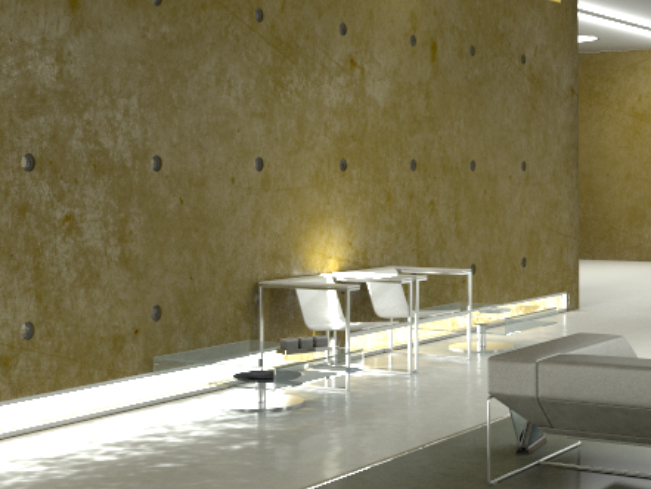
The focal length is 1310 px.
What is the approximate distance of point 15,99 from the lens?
7.10m

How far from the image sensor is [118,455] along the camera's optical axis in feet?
21.9

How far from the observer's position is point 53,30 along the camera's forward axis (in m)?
7.30

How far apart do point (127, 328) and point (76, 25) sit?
1784 mm

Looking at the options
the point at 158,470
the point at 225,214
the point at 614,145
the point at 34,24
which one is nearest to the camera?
the point at 158,470

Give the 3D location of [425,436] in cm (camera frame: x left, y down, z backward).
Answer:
(-53, 101, -698)

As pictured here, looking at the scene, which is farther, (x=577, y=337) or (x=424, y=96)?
(x=424, y=96)

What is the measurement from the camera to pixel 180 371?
26.8 ft

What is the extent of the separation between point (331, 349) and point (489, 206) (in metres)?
3.83

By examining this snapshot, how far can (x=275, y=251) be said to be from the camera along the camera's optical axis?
9.02 m

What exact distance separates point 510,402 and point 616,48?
48.5 feet

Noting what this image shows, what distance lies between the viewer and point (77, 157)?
749 cm

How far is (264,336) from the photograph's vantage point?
895 centimetres

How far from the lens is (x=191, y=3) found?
8.22 m

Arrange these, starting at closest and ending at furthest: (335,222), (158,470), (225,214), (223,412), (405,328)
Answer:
(158,470) → (223,412) → (225,214) → (335,222) → (405,328)

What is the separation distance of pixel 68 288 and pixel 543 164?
6191 mm

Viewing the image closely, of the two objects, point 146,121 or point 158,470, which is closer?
point 158,470

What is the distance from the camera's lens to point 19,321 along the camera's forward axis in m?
7.20

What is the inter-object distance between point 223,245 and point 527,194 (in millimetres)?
4464

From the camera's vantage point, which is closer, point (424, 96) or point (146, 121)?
point (146, 121)

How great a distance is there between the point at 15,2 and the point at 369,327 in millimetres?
3093

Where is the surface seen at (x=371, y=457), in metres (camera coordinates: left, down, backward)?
(-0.23, 1.04, -6.51)

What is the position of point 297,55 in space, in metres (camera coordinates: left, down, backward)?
(0.20, -1.32, -9.15)
